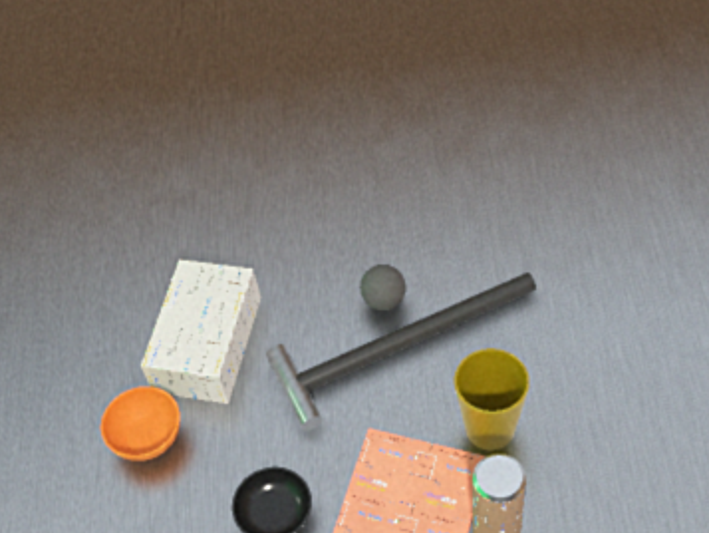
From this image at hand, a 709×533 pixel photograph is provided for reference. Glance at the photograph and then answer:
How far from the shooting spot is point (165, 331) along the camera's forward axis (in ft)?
4.418

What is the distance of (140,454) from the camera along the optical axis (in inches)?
51.94

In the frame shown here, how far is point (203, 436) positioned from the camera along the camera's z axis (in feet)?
4.373

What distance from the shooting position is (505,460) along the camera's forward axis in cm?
113.7

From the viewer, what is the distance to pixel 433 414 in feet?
4.344

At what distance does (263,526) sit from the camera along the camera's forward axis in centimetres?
125.7

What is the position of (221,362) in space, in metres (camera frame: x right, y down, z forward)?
(-0.153, 0.111, 1.315)

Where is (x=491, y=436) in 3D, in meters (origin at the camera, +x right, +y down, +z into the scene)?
(0.151, 0.188, 1.254)

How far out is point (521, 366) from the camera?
122.9 cm

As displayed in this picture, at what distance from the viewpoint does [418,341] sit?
4.489ft

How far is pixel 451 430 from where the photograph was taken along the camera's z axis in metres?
1.310

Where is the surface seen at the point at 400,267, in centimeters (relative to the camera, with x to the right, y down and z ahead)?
(5.8, 0.2, 145.1)
